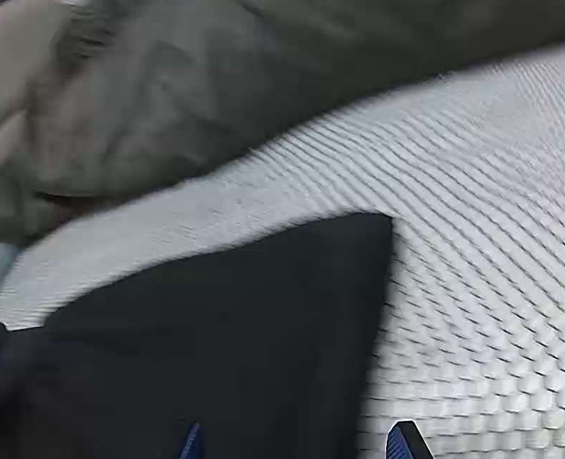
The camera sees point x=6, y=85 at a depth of 57 inches.
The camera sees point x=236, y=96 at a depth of 18 inches.
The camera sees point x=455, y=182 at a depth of 11 inches.
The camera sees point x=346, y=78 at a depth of 16 inches.
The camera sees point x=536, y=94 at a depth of 12 inches.
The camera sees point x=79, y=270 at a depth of 20 inches.
